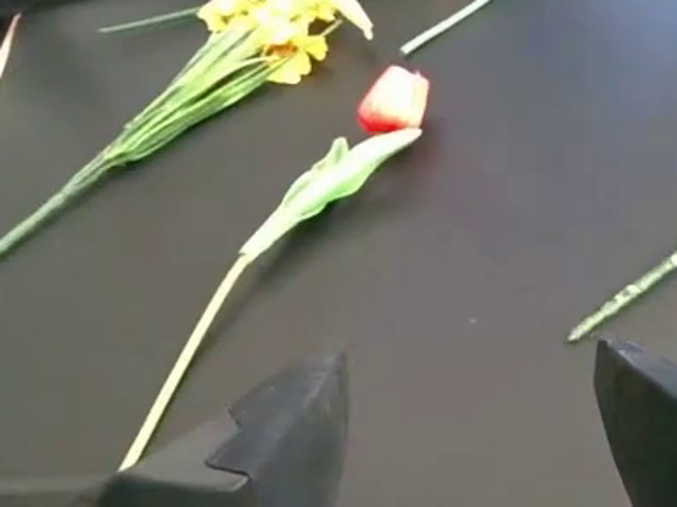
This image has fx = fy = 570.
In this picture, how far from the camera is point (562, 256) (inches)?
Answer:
9.7 in.
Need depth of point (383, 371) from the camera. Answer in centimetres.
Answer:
23.5 cm.
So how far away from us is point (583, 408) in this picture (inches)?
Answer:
7.9 in.
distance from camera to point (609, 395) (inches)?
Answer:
3.6 in.
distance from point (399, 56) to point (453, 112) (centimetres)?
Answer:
7.3 cm.
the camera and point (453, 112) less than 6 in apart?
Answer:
No.
